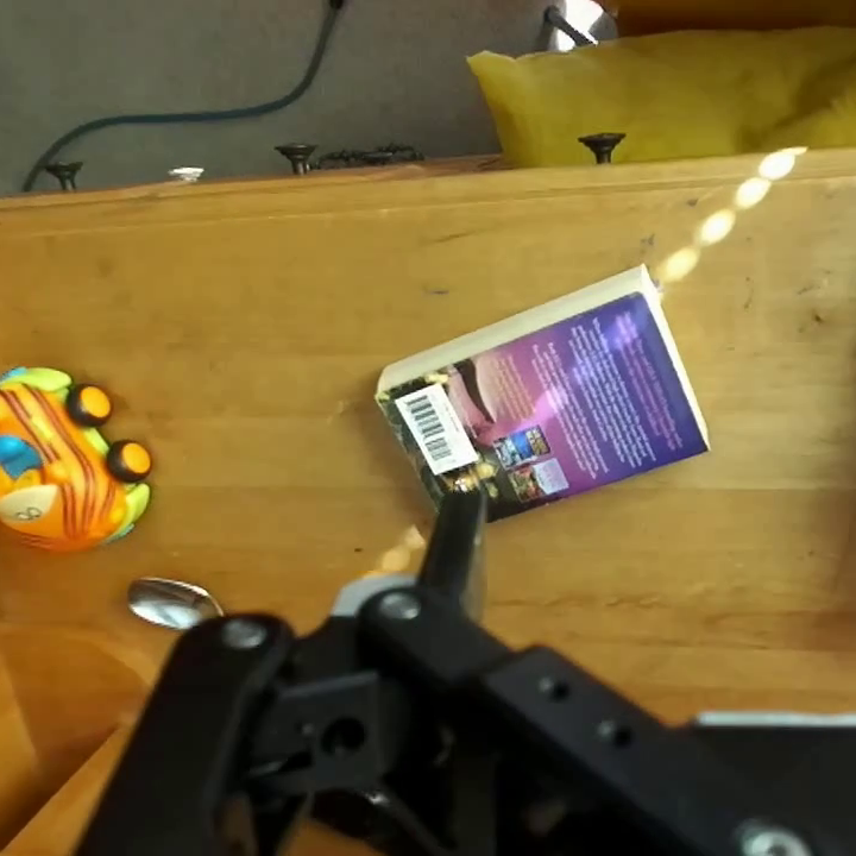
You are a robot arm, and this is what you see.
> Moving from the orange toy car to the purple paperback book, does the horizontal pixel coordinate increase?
yes
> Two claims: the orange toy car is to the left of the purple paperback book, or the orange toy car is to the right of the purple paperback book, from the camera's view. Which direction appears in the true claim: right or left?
left
